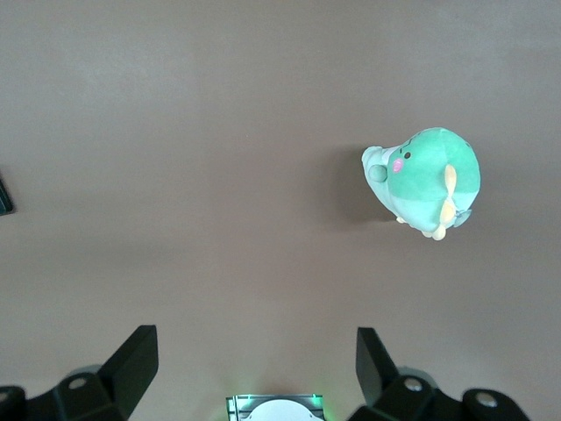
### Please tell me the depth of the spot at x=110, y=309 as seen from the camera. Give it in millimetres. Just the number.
644

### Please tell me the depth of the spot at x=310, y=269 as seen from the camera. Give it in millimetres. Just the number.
611

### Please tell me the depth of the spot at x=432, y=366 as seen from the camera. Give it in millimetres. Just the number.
667

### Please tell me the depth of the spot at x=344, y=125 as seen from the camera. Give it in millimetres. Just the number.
536

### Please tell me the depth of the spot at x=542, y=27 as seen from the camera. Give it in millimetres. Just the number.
488

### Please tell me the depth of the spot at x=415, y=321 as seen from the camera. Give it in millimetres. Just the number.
639

